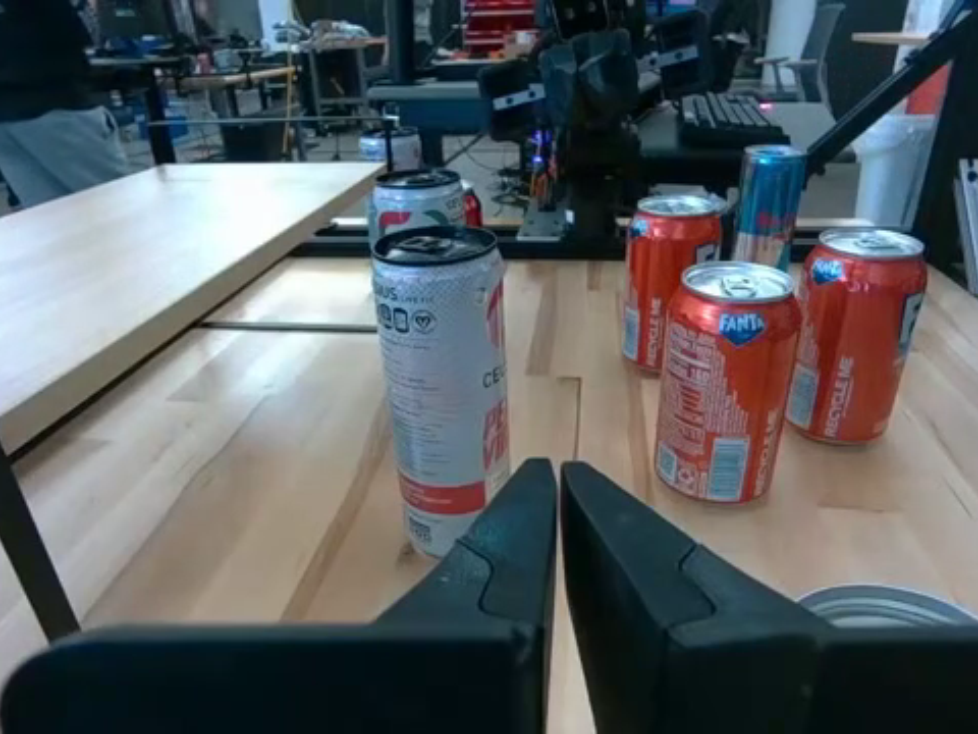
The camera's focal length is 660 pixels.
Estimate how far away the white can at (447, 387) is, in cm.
29.7
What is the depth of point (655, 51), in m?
0.534
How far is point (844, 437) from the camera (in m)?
0.400
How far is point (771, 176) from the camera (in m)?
0.564
